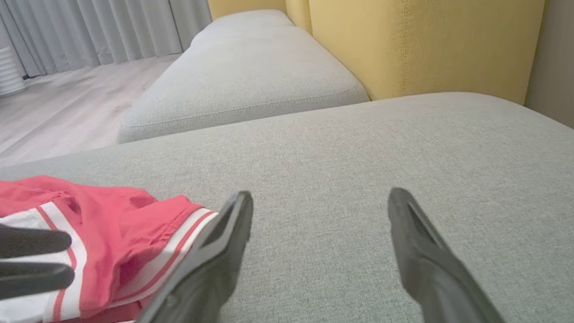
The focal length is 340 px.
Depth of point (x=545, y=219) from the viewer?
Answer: Maybe 24.3 centimetres.
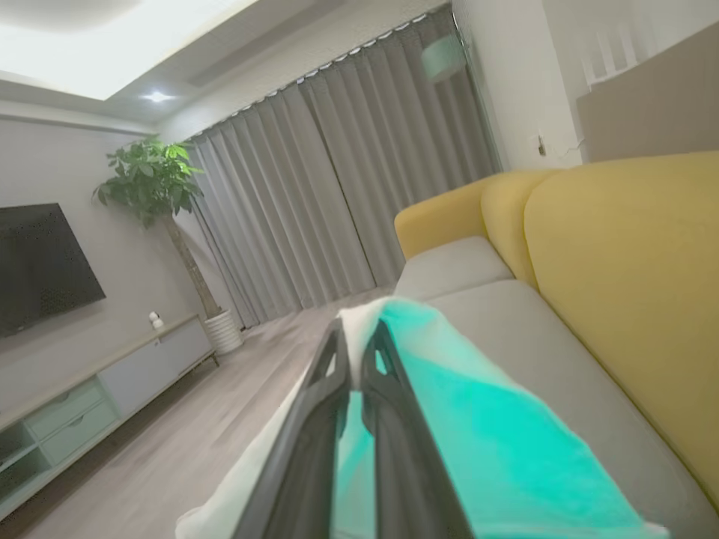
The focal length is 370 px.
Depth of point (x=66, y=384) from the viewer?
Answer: Maybe 191.3 centimetres.
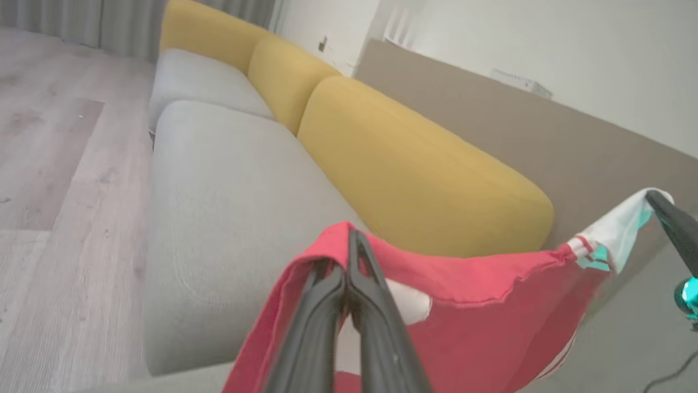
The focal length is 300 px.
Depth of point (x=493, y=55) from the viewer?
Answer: Maybe 131.5 centimetres.
